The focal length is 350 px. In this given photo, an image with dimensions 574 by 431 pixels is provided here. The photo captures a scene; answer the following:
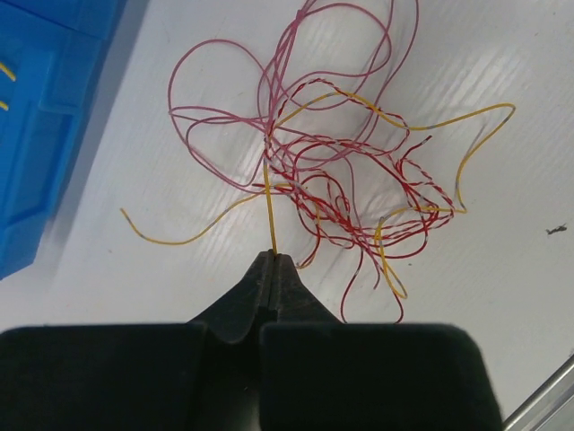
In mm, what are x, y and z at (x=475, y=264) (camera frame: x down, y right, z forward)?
(29, 123, 231)

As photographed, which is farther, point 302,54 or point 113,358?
point 302,54

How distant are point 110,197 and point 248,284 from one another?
17.7 centimetres

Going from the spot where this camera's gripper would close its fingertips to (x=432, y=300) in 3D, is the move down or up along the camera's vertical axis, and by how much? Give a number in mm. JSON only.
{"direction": "down", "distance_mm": 39}

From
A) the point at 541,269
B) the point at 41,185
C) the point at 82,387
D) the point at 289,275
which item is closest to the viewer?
the point at 82,387

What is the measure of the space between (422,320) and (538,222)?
97mm

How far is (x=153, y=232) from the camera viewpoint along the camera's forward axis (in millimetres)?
244

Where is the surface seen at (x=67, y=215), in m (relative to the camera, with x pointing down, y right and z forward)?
(-0.004, -0.156, 0.245)

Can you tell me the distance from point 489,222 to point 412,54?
0.375ft

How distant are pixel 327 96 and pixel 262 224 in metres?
0.090

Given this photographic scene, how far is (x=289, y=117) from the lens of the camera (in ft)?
0.705

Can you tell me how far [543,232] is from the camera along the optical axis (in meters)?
0.221

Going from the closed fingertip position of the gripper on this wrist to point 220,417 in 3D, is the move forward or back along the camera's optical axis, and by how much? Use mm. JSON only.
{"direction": "back", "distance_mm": 99}

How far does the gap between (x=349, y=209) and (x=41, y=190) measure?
0.187 m

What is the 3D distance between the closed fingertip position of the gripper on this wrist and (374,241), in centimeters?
10.3

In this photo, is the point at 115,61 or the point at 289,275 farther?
the point at 115,61

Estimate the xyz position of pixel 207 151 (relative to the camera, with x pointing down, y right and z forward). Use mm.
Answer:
(-44, -53, 225)

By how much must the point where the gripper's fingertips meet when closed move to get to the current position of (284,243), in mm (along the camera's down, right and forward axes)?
(-1, 3, 88)

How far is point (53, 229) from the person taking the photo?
0.817 ft

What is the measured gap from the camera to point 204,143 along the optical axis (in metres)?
0.224

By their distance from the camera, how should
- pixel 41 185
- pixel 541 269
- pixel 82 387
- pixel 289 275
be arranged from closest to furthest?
pixel 82 387 < pixel 289 275 < pixel 41 185 < pixel 541 269

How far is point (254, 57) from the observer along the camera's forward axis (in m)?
0.207

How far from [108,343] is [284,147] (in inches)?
7.71

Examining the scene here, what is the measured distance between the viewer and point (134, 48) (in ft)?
0.694

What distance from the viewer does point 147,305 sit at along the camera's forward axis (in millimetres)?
260

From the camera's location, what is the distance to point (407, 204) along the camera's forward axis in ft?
0.732

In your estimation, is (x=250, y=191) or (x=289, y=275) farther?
(x=250, y=191)
